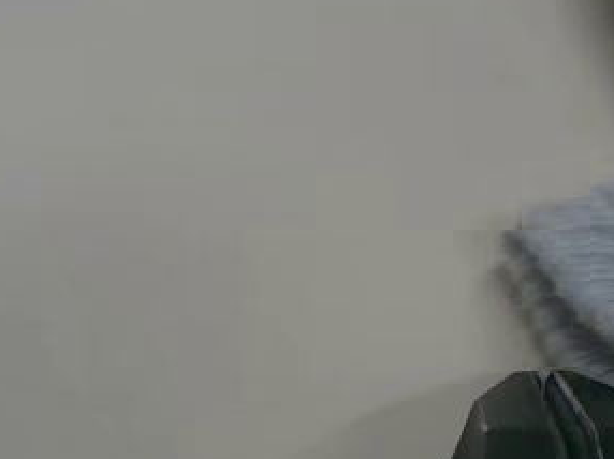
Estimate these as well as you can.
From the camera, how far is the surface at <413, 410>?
about 103 mm

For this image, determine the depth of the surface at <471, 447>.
about 71 mm

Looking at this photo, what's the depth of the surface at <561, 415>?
about 73 mm

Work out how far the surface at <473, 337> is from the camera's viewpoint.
about 109 mm

